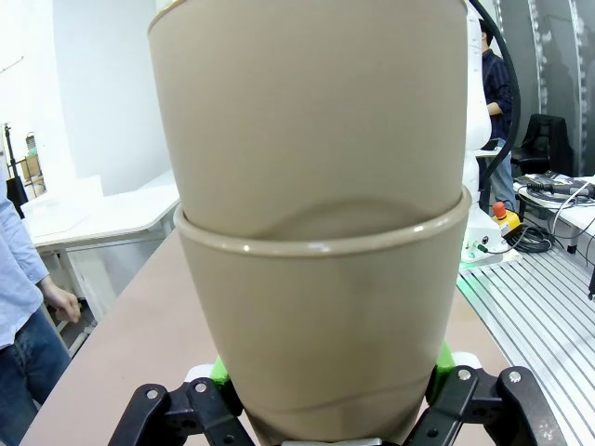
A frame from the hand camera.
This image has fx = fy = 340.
i need the depth for the spot at (x=75, y=359)
Answer in a sentence. Along the camera's viewing axis, the spot at (x=75, y=359) is 419 millimetres out.
Taking the spot at (x=244, y=330) as the reference, how far behind it is the spot at (x=218, y=378) in depth? Answer in a sentence. The depth of the spot at (x=218, y=378) exceeds that of the spot at (x=244, y=330) by 30 millimetres.
what is distance between the spot at (x=37, y=108) and the spot at (x=244, y=330)
Answer in a sentence. Between the spot at (x=37, y=108) and the spot at (x=244, y=330), the distance is 2308 millimetres.
How far away from the viewer does the spot at (x=97, y=45) sit? Answer in a sentence. Seen from the camera, the spot at (x=97, y=45) lies at a depth of 1825 millimetres.
